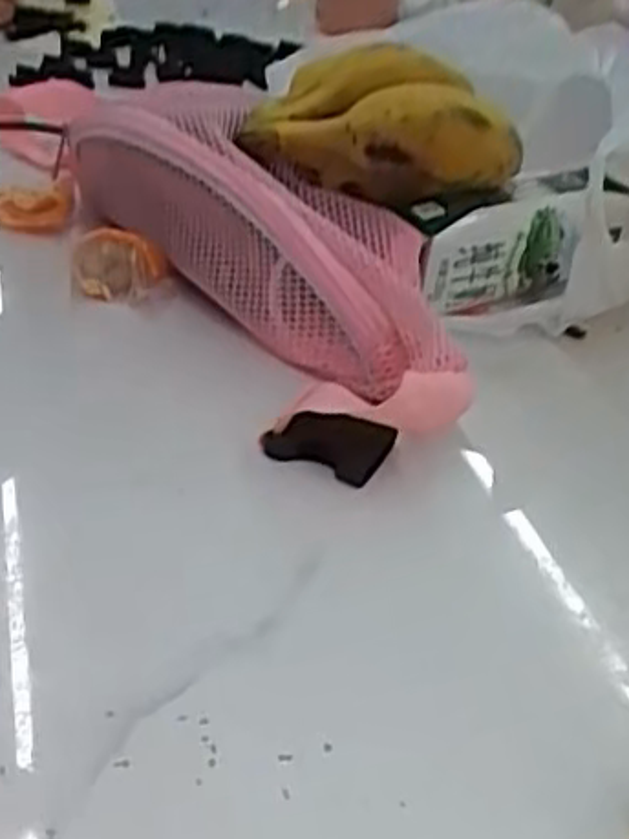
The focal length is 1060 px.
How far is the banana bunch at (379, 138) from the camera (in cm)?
49.2
